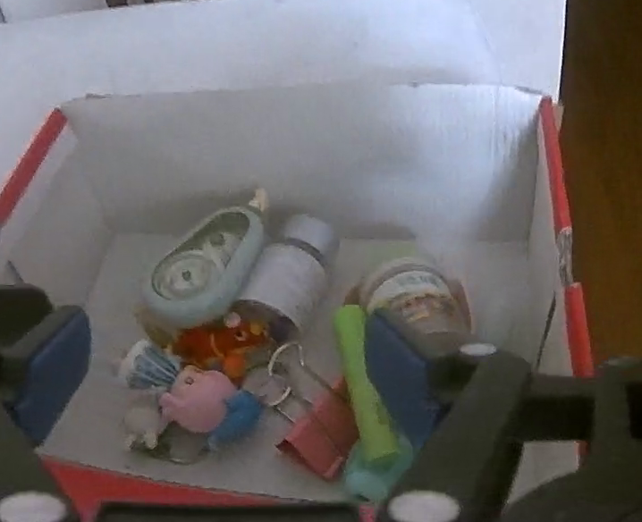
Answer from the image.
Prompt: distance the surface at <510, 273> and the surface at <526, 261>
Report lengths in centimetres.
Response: 1.3 centimeters

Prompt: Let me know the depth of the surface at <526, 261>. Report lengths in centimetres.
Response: 37.9 centimeters

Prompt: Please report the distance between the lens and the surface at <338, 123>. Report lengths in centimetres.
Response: 35.1 centimeters

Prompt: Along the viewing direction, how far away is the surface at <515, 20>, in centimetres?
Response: 132.6 centimeters

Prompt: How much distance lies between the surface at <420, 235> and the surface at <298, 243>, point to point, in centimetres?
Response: 8.4 centimeters

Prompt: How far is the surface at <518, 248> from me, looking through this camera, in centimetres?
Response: 38.6 centimeters

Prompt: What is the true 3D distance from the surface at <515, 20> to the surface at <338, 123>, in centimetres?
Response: 114.5 centimeters

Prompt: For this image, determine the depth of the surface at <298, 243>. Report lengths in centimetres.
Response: 36.1 centimeters

